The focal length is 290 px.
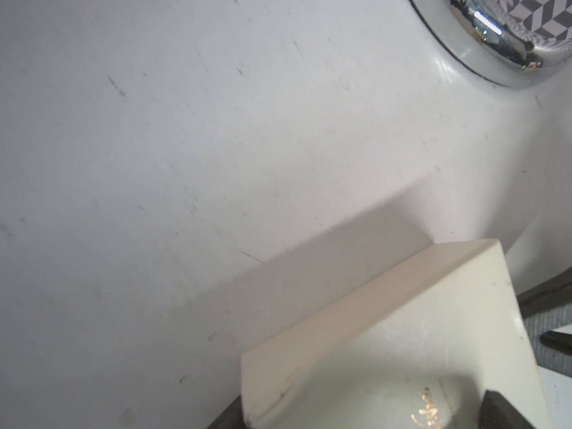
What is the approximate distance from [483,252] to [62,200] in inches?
5.09

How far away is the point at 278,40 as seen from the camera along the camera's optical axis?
11.5 cm

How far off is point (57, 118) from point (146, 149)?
22 millimetres

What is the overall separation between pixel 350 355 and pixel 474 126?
13.2 cm

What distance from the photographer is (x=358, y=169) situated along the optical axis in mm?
119

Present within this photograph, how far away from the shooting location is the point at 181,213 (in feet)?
0.334

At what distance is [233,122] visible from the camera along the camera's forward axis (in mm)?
108

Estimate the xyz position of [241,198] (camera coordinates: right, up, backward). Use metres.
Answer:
(-0.015, 0.005, -0.107)

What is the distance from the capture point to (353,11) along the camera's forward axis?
12.5 cm

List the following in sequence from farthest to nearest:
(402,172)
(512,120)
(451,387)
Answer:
(512,120) → (402,172) → (451,387)

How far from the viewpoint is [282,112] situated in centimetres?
11.3

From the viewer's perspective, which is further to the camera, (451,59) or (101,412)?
(451,59)

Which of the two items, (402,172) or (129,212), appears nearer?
(129,212)

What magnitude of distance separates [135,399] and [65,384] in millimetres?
18

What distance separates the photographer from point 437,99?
0.133m

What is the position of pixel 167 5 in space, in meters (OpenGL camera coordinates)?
(-0.038, 0.065, -0.106)

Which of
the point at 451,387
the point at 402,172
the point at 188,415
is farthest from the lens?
the point at 402,172

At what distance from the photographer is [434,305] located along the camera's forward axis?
79 mm

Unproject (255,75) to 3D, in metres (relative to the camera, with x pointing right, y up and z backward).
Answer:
(-0.010, 0.048, -0.112)

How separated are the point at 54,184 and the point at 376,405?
4.22 inches

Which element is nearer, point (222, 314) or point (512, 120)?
point (222, 314)

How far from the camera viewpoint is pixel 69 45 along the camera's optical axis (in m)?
0.099
